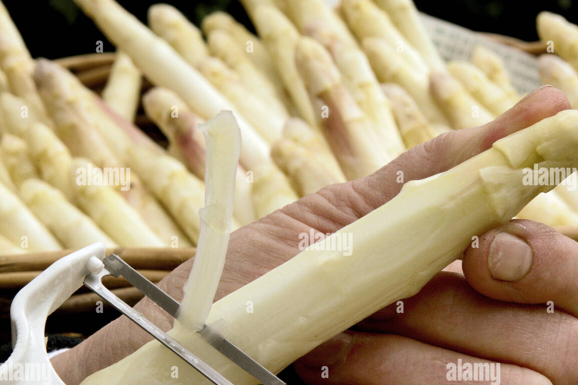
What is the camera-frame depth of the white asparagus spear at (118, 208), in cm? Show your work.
Edges: (74, 159), (151, 247)
True span across the view ≈ 4.8 cm
Apparent span = √((151 − 74)² + (247 − 159)²) = 117 px
Focal length ≈ 1260 px
Depth = focal length × true span / apparent span = 1260 × 4.8 / 117 = 51.7 cm
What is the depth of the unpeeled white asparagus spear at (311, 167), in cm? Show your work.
Edges: (276, 141), (321, 188)
True span across the view ≈ 2.6 cm
Apparent span = √((321 − 276)² + (188 − 141)²) = 65 px
Depth = focal length × true span / apparent span = 1260 × 2.6 / 65 = 50.4 cm
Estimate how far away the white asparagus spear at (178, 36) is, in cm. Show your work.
Edges: (150, 7), (206, 57)
True span across the view ≈ 6.6 cm
Apparent span = √((206 − 150)² + (57 − 7)²) = 75 px
Depth = focal length × true span / apparent span = 1260 × 6.6 / 75 = 110.9 cm
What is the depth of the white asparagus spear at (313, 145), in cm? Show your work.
Edges: (284, 126), (345, 178)
True span across the view ≈ 3.5 cm
Apparent span = √((345 − 284)² + (178 − 126)²) = 80 px
Depth = focal length × true span / apparent span = 1260 × 3.5 / 80 = 55.1 cm
